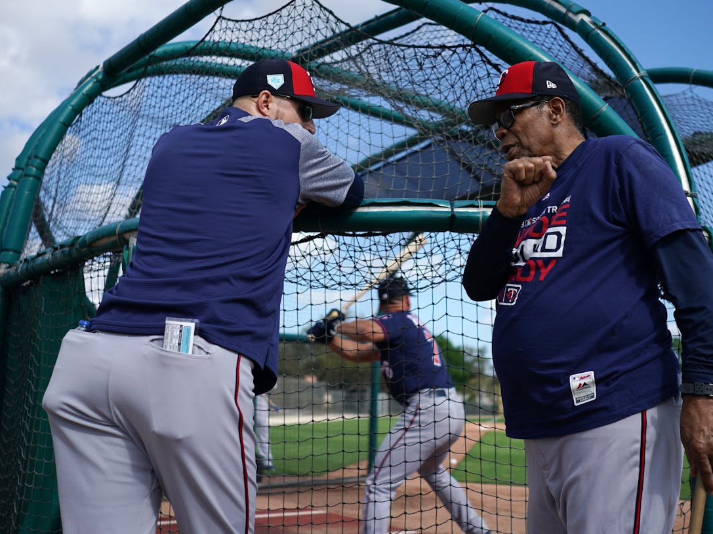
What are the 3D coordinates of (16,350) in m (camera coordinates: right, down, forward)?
(-2.02, 0.50, 4.08)

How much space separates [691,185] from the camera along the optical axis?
3224mm

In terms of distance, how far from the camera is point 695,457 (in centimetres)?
175

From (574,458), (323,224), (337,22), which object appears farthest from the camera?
(337,22)

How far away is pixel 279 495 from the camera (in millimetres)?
8069

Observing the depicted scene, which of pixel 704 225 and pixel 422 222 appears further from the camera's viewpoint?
pixel 704 225

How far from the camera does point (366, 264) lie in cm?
296

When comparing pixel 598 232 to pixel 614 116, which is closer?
pixel 598 232

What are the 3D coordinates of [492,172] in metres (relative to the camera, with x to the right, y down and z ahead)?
(0.75, -0.52, 3.92)

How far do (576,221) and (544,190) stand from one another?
22cm

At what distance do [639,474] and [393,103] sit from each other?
2.62 m

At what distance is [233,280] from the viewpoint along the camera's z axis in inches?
73.6

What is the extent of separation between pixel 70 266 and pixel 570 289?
8.43 ft

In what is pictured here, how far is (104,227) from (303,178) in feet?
4.11

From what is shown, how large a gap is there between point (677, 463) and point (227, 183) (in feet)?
4.63

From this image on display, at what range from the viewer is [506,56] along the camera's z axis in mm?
3178

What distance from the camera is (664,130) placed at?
3.46 meters

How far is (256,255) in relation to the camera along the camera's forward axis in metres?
1.92

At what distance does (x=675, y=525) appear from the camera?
6178 mm

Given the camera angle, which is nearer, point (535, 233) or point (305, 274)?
point (535, 233)

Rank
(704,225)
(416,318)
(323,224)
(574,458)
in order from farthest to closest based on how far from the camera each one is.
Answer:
1. (416,318)
2. (704,225)
3. (323,224)
4. (574,458)

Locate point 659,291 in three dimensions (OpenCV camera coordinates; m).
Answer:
(0.90, 0.07, 2.13)

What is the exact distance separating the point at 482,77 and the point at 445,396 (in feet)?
7.15
